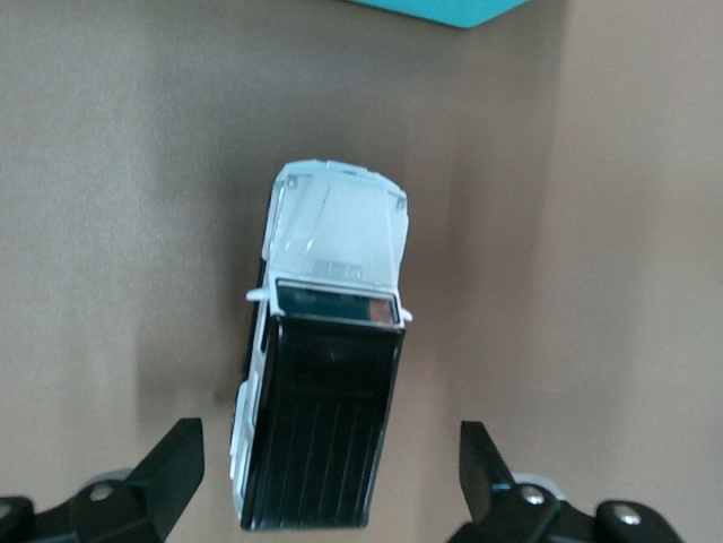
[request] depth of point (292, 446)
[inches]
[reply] 5
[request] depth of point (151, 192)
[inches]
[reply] 6
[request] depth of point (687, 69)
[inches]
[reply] 8
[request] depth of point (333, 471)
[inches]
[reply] 6
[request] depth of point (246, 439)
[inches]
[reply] 6
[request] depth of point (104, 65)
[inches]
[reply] 6
